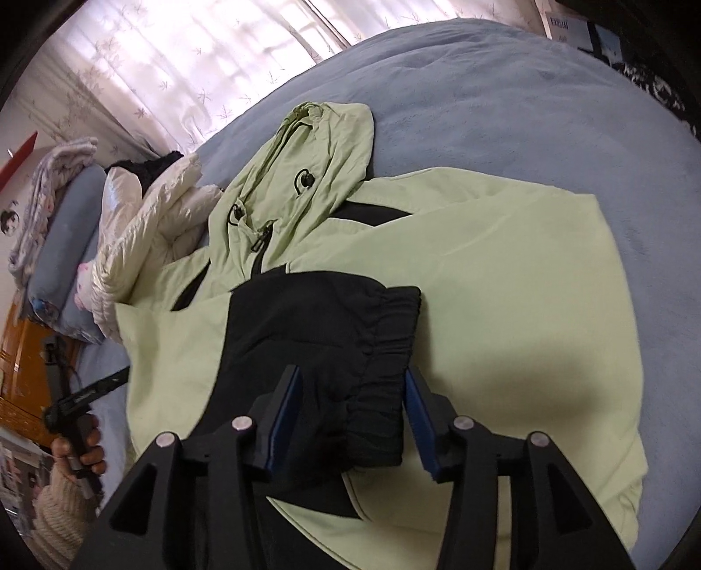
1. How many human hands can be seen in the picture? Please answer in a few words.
One hand
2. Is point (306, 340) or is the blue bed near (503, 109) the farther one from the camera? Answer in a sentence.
Of point (306, 340) and the blue bed near (503, 109), the one farther from the camera is the blue bed near (503, 109).
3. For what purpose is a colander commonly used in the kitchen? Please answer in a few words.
Draining water from food
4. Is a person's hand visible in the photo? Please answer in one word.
Yes
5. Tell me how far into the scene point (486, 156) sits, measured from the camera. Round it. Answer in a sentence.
Point (486, 156) is at a depth of 7 in.
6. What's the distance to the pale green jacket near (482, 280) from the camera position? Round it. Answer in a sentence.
The distance between the lens and the pale green jacket near (482, 280) is 6 in.
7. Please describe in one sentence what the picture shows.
A pale green and black hooded jacket lies partly folded on a blue-grey bed in front of black gripper jaws, with a curtained window behind it and a hand holding a black device at the left.
